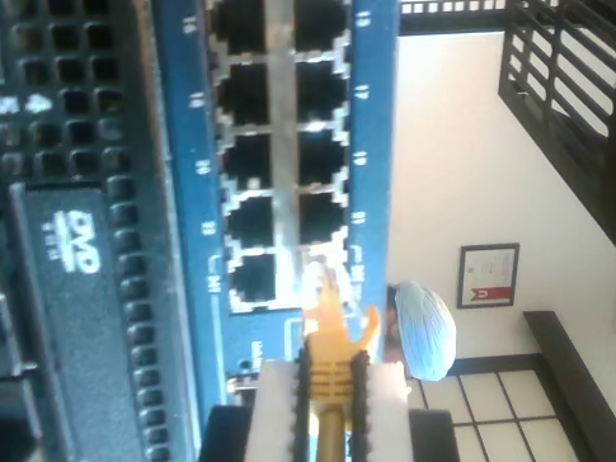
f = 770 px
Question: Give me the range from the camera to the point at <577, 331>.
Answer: Approximately 4.52 metres

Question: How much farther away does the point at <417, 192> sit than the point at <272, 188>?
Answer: Approximately 3.57 metres

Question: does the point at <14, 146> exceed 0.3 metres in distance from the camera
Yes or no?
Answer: No

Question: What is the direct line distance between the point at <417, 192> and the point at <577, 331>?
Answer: Approximately 1.53 metres

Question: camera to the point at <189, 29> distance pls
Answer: Approximately 0.14 metres

